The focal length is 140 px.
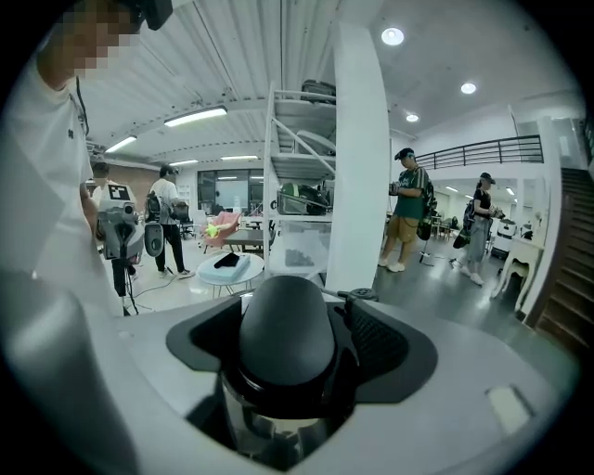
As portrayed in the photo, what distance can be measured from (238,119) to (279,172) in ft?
7.797

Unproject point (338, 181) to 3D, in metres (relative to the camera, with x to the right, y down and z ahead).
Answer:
(0.250, -0.319, 0.812)

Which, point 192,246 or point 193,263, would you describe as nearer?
point 193,263

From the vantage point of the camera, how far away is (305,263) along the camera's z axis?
112.7cm

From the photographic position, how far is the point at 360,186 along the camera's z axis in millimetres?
703

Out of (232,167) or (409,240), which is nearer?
(409,240)

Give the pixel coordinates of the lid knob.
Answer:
(286,335)

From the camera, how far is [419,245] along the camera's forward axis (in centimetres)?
285.4

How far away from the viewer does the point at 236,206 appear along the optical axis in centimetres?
599.2

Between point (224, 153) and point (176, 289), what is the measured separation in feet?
15.479

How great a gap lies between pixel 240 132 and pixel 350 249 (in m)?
3.978

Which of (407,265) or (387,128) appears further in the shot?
(407,265)

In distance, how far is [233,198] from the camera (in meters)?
5.903

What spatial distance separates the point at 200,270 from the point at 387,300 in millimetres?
1722

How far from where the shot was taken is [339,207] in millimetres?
807

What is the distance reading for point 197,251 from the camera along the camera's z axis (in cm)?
290.7

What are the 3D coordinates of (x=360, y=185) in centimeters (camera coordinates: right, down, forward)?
(34.3, -26.3, 70.3)

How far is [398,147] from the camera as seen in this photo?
5.083m
